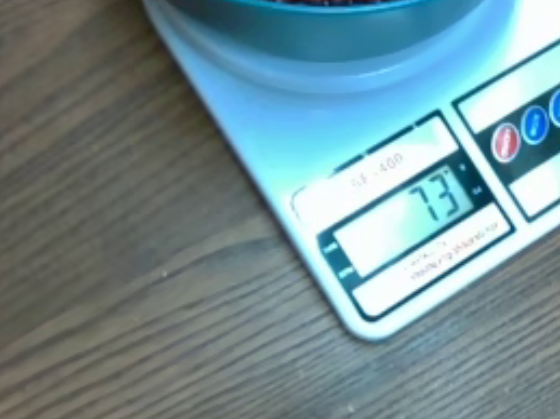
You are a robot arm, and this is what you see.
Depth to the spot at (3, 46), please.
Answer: 0.315 m
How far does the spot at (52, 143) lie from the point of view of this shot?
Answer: 0.300 m
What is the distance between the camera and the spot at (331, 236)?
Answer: 0.259 m
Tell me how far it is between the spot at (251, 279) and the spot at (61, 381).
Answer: 0.077 m
